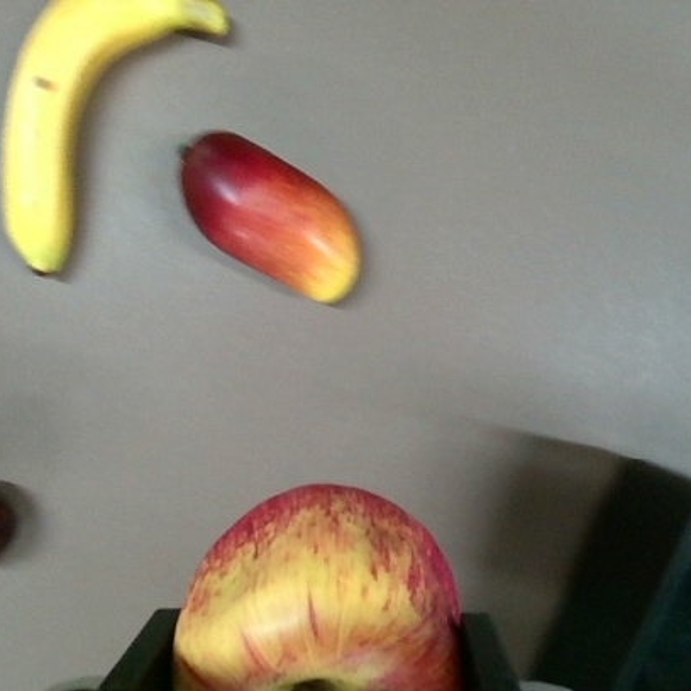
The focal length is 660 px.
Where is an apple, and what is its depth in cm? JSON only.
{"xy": [317, 664], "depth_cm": 12.7}
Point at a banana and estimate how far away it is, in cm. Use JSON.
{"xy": [77, 38], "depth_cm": 36.5}
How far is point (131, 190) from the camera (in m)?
0.414
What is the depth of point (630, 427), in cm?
46.2
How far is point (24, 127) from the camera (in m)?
0.368
